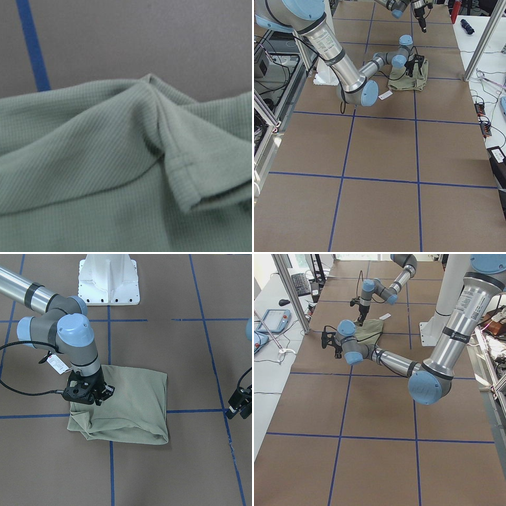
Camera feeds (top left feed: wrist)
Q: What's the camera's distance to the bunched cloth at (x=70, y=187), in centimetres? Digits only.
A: 18.9
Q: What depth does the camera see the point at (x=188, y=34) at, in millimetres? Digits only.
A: 205
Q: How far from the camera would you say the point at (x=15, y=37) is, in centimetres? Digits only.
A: 22.7
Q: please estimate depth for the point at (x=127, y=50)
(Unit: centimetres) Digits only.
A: 21.0
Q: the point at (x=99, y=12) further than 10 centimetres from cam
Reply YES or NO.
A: YES
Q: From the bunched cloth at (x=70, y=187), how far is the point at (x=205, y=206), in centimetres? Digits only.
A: 8.1
